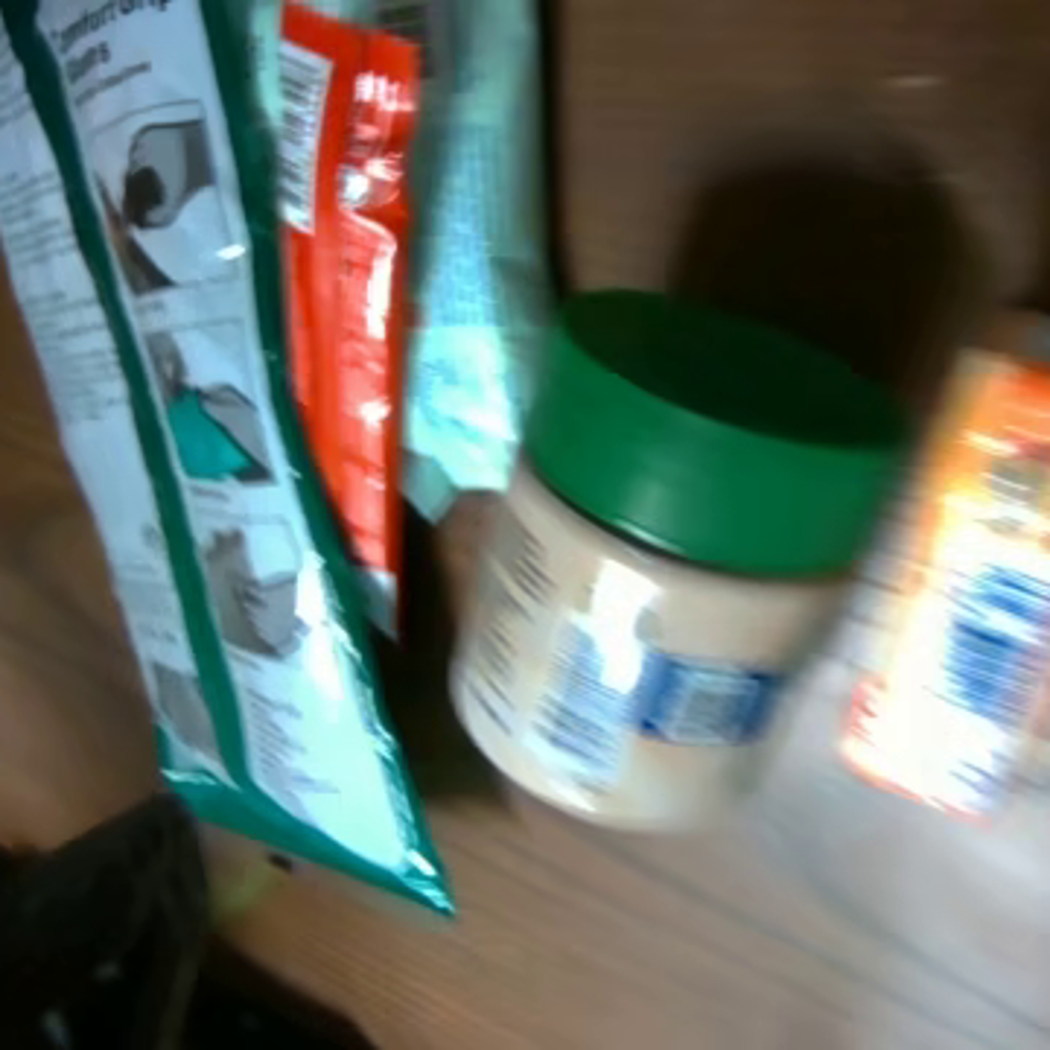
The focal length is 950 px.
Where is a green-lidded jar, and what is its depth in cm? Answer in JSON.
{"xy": [713, 441], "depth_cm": 13.7}
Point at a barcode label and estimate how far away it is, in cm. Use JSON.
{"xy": [304, 71], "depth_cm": 17.3}
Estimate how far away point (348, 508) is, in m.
0.223
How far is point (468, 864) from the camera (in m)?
0.288
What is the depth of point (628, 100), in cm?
19.2
